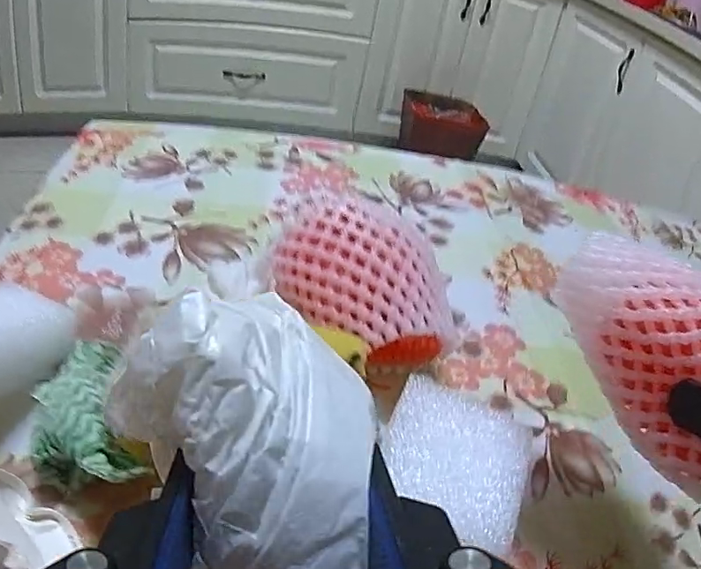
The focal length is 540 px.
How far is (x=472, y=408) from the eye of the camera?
0.224 metres

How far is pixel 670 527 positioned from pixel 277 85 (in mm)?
1615

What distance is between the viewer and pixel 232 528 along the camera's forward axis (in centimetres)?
9.3

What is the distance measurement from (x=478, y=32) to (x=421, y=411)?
1633mm

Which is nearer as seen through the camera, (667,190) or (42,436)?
(42,436)

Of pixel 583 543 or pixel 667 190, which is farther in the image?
pixel 667 190

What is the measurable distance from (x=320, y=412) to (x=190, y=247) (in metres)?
0.269

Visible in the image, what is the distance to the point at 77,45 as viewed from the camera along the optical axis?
56.21 inches

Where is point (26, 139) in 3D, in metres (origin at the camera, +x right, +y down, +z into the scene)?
(-1.090, -0.524, 1.586)

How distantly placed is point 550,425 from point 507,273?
0.448 ft

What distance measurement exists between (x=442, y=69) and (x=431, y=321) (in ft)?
5.120

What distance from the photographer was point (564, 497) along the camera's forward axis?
0.256 m

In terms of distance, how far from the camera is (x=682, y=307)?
0.607 ft

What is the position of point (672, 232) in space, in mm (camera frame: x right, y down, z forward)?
(372, -66, 547)

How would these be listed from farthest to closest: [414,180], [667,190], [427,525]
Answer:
[667,190] → [414,180] → [427,525]

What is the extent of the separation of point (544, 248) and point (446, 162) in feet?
0.456

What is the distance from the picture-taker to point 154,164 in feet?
1.385

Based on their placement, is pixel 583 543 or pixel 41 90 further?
pixel 41 90

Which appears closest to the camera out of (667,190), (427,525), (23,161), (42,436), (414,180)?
(427,525)

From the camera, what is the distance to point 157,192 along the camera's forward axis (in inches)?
15.44

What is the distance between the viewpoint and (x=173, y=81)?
156.2 cm

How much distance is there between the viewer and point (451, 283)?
1.224 ft

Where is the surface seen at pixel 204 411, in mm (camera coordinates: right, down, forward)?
(-26, 23, 93)
